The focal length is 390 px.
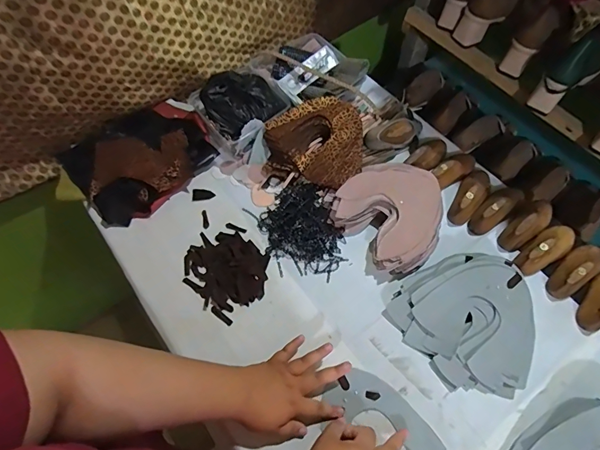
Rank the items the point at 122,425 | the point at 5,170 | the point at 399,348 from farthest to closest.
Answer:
the point at 5,170, the point at 399,348, the point at 122,425

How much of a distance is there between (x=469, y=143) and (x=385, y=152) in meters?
0.255

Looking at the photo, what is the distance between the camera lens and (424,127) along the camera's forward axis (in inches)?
33.03

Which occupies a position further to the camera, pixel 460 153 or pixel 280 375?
pixel 460 153

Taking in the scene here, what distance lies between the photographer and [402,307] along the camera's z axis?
63.2 cm

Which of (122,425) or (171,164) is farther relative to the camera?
(171,164)

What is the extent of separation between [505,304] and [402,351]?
17.9 cm

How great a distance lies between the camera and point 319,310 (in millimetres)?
646

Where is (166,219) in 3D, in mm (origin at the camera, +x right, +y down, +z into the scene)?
(-251, -11, 725)

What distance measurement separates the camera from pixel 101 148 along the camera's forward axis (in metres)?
0.775

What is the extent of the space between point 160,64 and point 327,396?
69.4cm

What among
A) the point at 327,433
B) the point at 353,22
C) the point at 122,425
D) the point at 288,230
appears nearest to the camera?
the point at 122,425

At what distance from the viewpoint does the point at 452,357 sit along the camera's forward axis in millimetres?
597

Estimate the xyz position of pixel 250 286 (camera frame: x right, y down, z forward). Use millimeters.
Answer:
(-83, 104, 651)

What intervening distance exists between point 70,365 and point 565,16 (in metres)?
0.998

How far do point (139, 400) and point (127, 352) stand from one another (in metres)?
0.051

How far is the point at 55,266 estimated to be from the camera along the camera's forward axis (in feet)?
3.572

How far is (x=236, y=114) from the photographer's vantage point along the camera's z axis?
74.8 centimetres

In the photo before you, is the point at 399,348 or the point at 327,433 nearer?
the point at 327,433

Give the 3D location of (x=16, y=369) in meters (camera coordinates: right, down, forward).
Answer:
(-0.224, 0.114, 0.302)

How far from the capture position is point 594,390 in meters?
0.606

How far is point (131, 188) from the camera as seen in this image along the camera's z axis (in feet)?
2.336

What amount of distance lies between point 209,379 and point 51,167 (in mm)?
658
